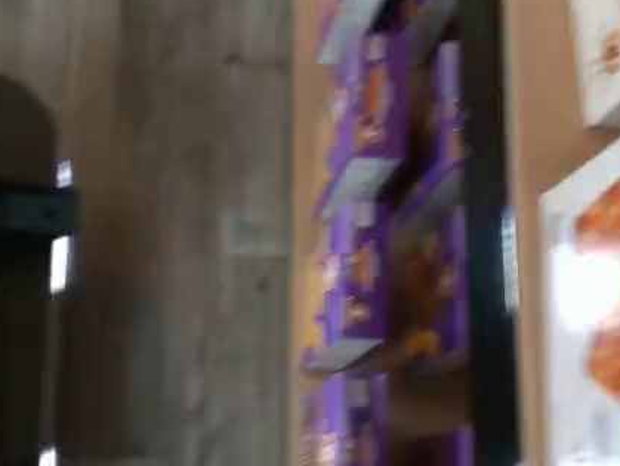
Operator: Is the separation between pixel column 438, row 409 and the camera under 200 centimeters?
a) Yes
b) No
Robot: a) Yes
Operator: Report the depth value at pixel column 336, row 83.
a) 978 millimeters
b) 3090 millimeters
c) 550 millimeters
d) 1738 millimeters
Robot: a) 978 millimeters
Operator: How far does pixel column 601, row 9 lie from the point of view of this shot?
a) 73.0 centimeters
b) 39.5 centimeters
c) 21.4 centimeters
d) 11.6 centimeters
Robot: b) 39.5 centimeters
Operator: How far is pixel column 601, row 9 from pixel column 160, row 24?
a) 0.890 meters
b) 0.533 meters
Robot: a) 0.890 meters
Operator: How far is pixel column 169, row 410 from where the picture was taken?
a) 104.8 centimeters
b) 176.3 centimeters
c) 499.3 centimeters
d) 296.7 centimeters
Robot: a) 104.8 centimeters
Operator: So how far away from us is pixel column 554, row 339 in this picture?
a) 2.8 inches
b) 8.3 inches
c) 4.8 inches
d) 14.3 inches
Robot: d) 14.3 inches
